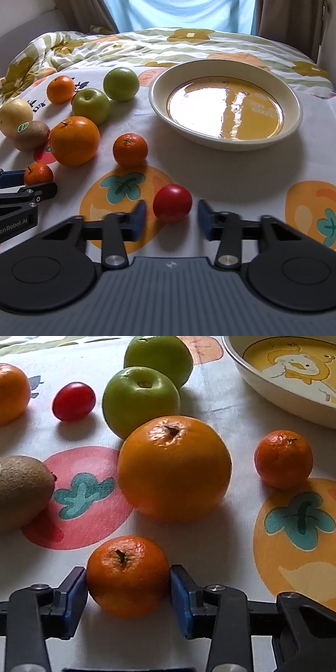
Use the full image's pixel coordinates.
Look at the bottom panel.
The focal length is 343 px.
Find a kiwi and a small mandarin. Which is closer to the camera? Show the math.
Kiwi: pixel (2, 495), depth ≈ 17.9 cm
Small mandarin: pixel (128, 575), depth ≈ 13.7 cm
Compare the depths: 13.7 < 17.9
Closer: small mandarin
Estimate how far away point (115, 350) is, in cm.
34.3
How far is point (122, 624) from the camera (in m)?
0.16
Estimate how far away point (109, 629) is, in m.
0.16
